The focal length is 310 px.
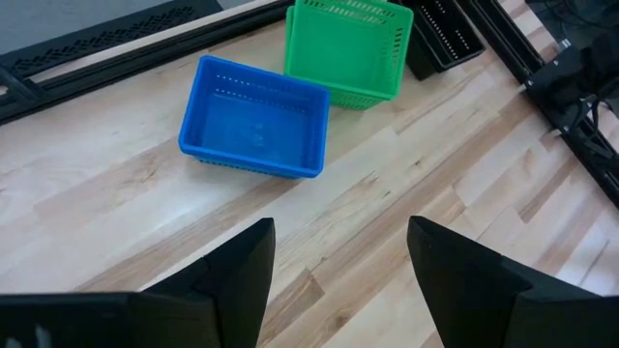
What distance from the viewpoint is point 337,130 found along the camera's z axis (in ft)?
1.517

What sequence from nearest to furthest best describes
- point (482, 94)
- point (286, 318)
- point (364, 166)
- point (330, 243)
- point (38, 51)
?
point (286, 318) → point (330, 243) → point (364, 166) → point (482, 94) → point (38, 51)

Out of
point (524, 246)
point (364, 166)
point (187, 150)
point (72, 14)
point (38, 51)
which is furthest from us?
point (72, 14)

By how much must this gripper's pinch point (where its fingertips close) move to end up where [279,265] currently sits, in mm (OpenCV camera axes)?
(-51, 88, 272)

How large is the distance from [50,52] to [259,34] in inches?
20.61

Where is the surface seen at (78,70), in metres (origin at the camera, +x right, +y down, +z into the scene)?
(-0.273, -0.125, 0.362)

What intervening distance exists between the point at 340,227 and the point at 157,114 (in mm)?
275

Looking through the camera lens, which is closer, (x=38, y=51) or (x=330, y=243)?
(x=330, y=243)

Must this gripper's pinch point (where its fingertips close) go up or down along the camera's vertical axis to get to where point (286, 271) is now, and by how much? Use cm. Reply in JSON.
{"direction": "down", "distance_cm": 9.6}

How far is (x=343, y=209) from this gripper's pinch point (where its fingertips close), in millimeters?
322

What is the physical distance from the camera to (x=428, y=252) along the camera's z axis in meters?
0.089

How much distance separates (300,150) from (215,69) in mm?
143

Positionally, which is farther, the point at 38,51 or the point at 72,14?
the point at 72,14

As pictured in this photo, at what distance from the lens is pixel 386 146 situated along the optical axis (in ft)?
1.580

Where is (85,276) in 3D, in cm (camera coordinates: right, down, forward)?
(-23.3, 10.2, 31.8)

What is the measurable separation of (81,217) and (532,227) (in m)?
0.653

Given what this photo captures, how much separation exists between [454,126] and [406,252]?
24.5 centimetres

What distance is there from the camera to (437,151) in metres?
0.511

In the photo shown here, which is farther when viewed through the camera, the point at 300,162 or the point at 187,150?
the point at 300,162

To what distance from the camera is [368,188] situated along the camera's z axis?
450mm

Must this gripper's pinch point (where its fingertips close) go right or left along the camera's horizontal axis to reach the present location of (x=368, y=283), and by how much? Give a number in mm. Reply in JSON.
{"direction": "right", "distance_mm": 63}

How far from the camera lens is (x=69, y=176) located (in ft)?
1.114

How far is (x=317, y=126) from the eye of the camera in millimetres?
384

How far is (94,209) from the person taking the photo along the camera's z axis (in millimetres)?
338

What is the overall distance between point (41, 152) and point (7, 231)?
0.087 metres

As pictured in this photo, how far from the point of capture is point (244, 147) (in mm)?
397

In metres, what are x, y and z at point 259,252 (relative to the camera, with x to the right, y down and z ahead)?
(-0.014, 0.021, 0.085)
